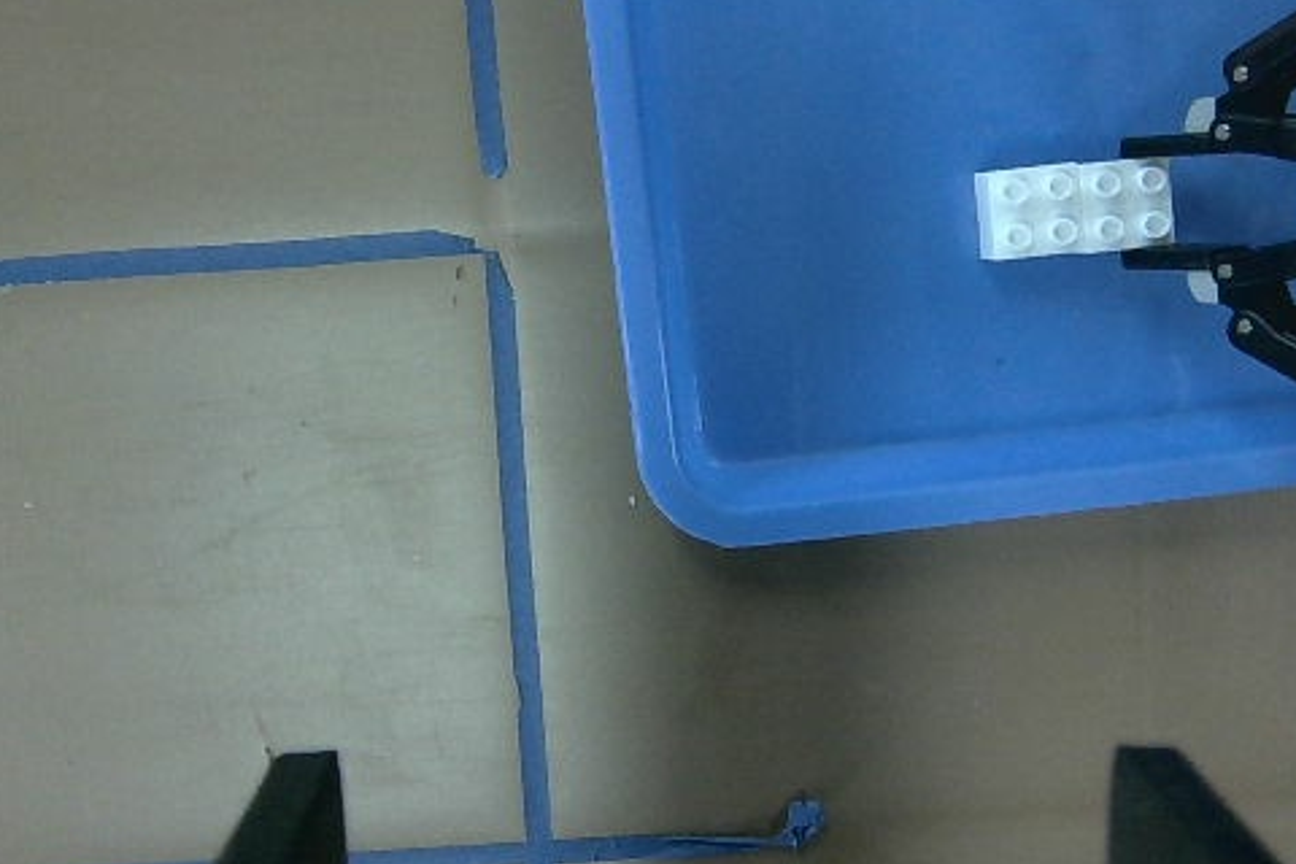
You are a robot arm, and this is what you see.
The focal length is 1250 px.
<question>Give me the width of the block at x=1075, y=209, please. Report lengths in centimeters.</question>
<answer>3.3 centimeters.</answer>
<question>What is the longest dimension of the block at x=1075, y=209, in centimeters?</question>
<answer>6.8 centimeters.</answer>
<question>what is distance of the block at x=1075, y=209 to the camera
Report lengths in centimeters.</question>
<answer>44.7 centimeters.</answer>
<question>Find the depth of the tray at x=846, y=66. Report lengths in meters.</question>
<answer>0.463 meters.</answer>
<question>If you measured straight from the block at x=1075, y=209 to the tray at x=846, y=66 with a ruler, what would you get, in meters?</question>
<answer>0.097 meters.</answer>
